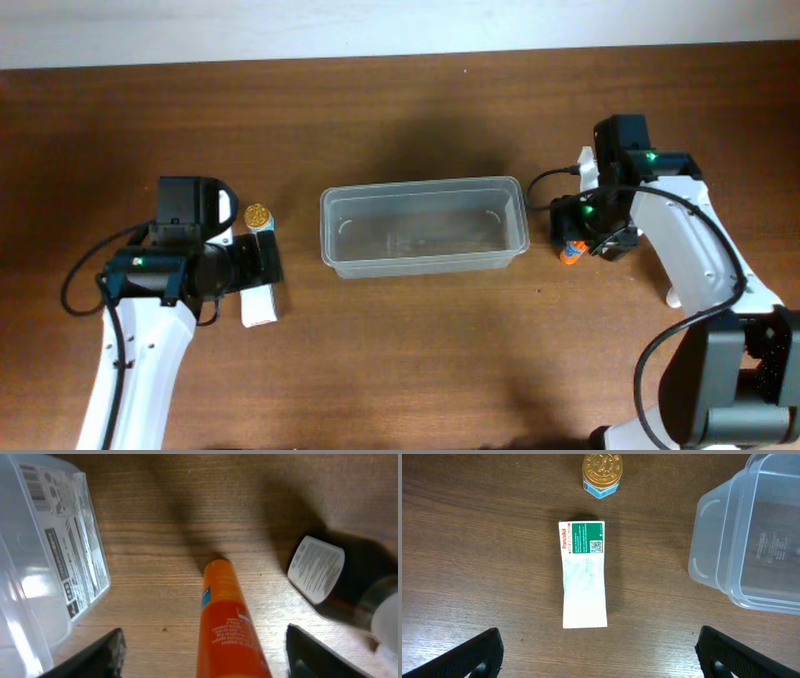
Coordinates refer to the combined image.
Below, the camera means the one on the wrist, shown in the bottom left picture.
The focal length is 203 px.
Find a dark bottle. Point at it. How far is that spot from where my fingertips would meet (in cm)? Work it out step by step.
Where the fingertips would meet: at (196, 639), depth: about 9.5 cm
Dark bottle: at (327, 575), depth: about 12.0 cm
Ahead = object depth - fingertip depth = 12.0 - 9.5 = 2.5 cm
Right of the fingertips: about 7.8 cm
Down from the fingertips: about -2.9 cm
Distance = sqrt(ahead^2 + right^2 + down^2) = sqrt(2.5^2 + 7.8^2 + (-2.9)^2) = 8.7 cm
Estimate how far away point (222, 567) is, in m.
0.16
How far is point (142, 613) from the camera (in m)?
0.20
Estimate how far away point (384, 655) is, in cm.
19.6
